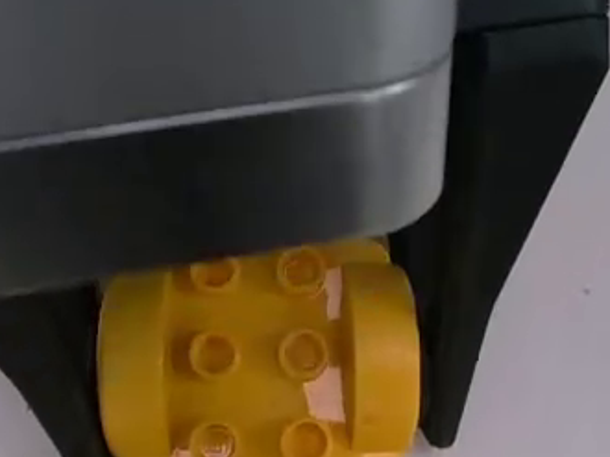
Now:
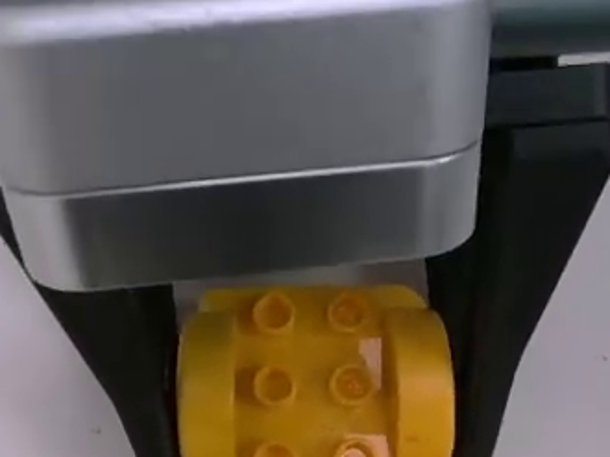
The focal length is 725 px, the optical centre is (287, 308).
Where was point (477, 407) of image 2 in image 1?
[445, 370]
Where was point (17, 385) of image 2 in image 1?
out of view
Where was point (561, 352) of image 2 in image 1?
[530, 292]
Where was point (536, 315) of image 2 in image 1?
[506, 263]
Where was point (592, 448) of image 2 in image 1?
[566, 397]
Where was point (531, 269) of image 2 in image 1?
[499, 210]
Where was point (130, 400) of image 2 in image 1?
[34, 385]
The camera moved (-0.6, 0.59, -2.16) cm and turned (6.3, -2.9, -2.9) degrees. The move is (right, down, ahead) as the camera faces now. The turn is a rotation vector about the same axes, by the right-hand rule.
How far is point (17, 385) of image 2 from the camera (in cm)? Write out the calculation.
Match in image 1: out of view, so can't triangulate
Estimated depth ≈ 17.7 cm
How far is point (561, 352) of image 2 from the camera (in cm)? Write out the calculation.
Match in image 1: (530, 292)
Lens distortion: small
Corrected for the turn = (530, 292) rotated by (-6.3, 2.9, 2.9) degrees = (571, 386)
Shift in y = 386 - 352 = 34 px
Pixels from centre = 386 - 308 = 78 px
Depth = (focal length · move down - pixels from centre · move ahead) / shift = (725 · 0.59 - 78 · (-2.16)) / 34 = (427.75 - (-168.48)) / 34 = 596.23 / 34 = 17.5 cm
